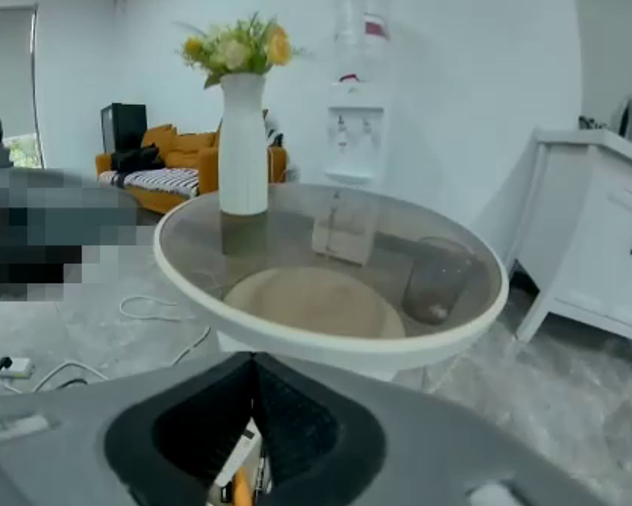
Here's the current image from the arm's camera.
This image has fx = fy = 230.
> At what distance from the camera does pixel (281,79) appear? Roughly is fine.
Roughly 1.2 metres
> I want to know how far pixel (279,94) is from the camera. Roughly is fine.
Roughly 1.3 metres
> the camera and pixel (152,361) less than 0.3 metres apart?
Nope
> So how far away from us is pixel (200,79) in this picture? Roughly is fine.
Roughly 1.4 metres
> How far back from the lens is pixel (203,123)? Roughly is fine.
Roughly 1.6 metres
